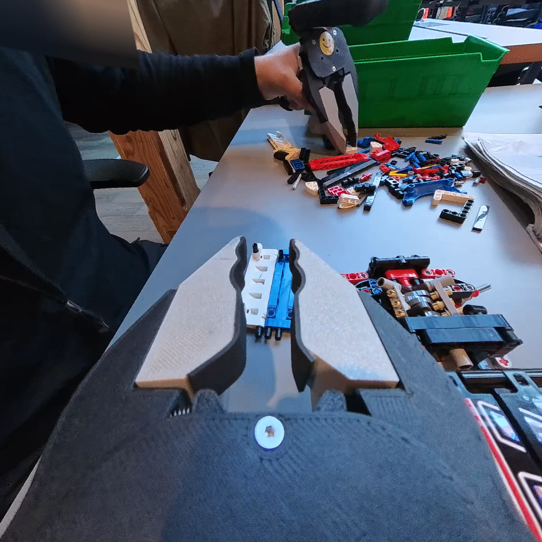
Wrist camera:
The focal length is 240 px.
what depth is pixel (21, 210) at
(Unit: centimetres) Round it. Pixel (21, 210) sits about 21cm away.
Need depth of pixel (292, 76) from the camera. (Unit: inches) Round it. 14in.
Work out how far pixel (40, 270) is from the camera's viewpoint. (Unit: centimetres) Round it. I'd say 21cm.
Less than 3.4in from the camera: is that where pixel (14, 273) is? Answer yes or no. No.
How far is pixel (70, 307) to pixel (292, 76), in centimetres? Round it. Approximately 41cm.
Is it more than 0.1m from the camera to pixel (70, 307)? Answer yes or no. Yes.
